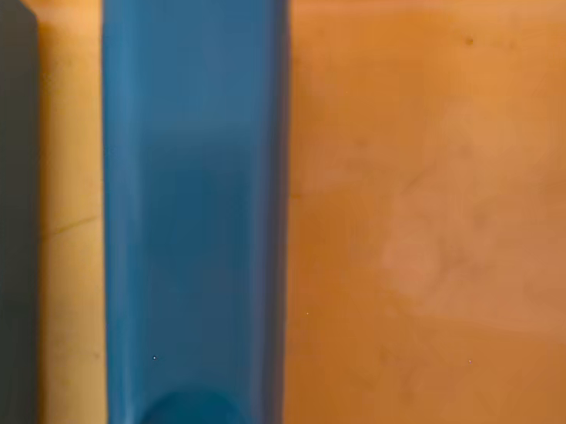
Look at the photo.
Tell me which of the spot at pixel (204, 395) and the spot at pixel (391, 91) is more distant from the lens.
The spot at pixel (391, 91)

Which is closest to the camera between the spot at pixel (83, 399) and the spot at pixel (232, 278)?
The spot at pixel (232, 278)

How far do you reckon the spot at pixel (232, 278) is from the spot at pixel (222, 419)?
About 0.7 inches

Tell me the distance from the viewpoint to the spot at pixel (429, 421).
About 3.5 inches

At what distance from the camera does the spot at pixel (222, 419) appear?
About 2.6 inches

What's the range from the camera to the spot at pixel (488, 97)?
About 3.5 inches

